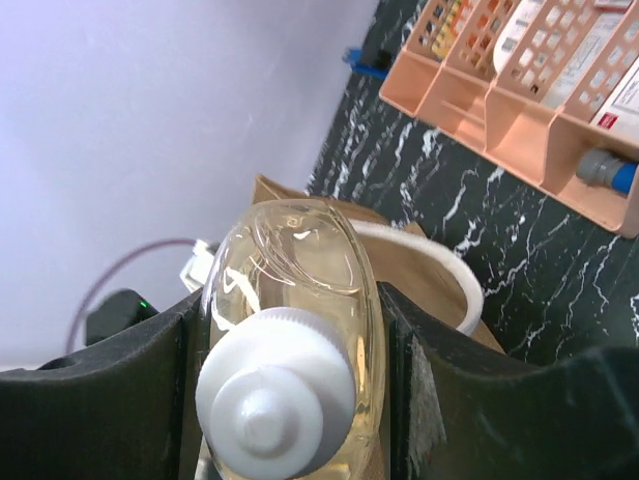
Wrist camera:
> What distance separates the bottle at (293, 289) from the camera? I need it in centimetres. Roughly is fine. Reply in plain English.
12 cm.
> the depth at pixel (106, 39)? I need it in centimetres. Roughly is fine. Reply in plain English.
Approximately 59 cm.
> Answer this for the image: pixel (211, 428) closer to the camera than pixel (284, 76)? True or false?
True.
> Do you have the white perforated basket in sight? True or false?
False.
